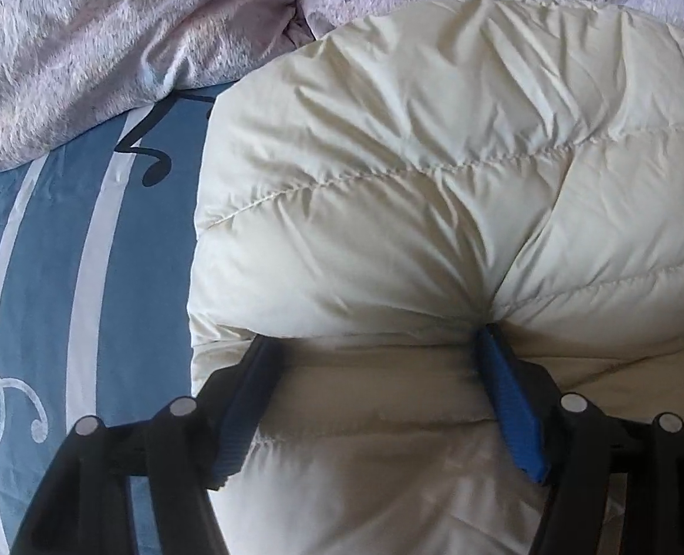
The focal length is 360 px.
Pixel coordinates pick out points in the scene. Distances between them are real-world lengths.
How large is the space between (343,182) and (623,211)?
87 mm

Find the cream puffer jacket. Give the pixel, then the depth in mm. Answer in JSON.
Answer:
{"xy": [469, 192], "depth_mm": 94}

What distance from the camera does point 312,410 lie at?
0.102 m

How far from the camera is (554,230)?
3.64 inches

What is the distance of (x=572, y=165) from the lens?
8.9 centimetres

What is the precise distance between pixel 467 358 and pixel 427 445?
3.5cm

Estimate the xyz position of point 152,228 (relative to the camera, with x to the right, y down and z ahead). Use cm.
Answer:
(-12.5, -2.9, 21.0)

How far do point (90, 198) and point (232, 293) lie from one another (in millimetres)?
214

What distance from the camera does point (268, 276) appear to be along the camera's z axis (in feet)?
0.334

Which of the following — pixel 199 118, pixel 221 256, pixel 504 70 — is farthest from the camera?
pixel 199 118

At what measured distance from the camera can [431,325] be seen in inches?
4.30

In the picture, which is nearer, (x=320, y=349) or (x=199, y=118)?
(x=320, y=349)

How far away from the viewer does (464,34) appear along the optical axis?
0.085m

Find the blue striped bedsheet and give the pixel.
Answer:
(30,274)

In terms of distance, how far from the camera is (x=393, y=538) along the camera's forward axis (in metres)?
0.075

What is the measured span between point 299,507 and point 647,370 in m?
0.134

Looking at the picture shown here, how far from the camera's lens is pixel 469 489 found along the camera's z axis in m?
0.084

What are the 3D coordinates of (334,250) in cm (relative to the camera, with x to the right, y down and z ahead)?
(-0.2, -0.7, 9.7)
